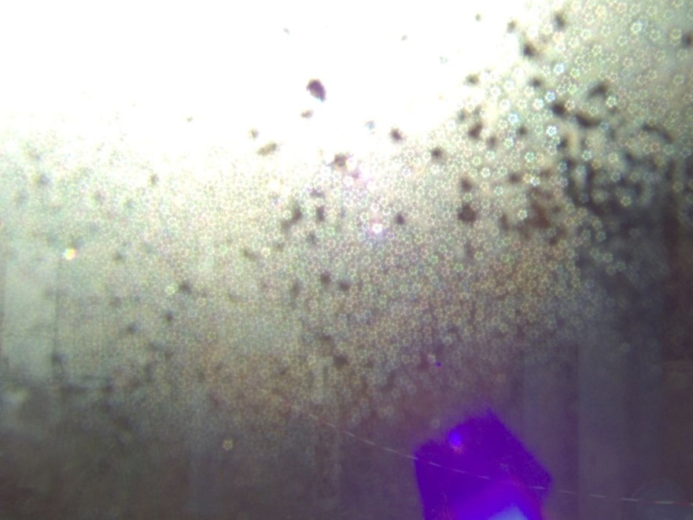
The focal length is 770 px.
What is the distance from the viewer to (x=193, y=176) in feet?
24.8

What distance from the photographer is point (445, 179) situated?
1836 centimetres

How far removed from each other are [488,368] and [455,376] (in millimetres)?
528

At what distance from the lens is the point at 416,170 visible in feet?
58.6

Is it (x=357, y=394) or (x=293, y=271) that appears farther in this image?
(x=293, y=271)

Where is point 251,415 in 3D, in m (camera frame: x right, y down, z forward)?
(-0.86, 1.38, 7.16)

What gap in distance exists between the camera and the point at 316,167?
1821 centimetres

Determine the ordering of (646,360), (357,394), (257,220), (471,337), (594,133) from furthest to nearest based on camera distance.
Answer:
(594,133), (257,220), (471,337), (357,394), (646,360)

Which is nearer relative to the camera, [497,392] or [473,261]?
[497,392]

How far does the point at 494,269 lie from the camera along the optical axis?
13297 mm

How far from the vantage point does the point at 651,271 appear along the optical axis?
4.96 metres

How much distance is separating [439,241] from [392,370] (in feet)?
19.0

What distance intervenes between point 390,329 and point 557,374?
8.90ft

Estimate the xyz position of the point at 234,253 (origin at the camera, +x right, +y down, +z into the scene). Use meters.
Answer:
(-1.38, -0.07, 9.74)

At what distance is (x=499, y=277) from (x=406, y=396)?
6.23 m

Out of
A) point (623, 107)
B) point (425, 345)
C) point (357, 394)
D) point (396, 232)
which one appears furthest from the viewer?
point (623, 107)

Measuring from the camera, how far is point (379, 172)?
1837 cm

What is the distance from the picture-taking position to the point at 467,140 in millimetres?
15233

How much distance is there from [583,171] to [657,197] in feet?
31.1

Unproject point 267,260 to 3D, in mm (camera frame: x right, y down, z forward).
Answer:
(-937, 11, 9504)

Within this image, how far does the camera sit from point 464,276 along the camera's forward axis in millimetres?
12617

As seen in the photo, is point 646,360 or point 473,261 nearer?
point 646,360

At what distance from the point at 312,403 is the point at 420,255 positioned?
528 centimetres
